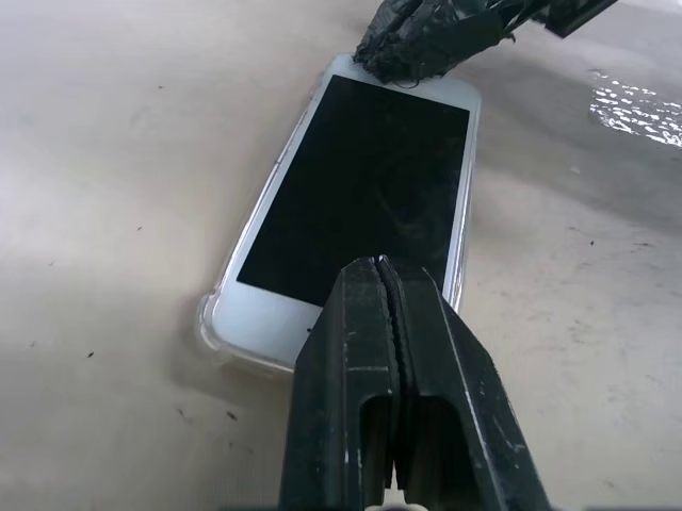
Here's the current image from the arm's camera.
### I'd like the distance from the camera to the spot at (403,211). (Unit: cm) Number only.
12.3

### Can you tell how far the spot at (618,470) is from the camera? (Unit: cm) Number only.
9.4

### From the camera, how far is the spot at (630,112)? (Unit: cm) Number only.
18.3

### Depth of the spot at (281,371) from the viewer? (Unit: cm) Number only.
9.5

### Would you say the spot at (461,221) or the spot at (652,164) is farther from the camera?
spot at (652,164)

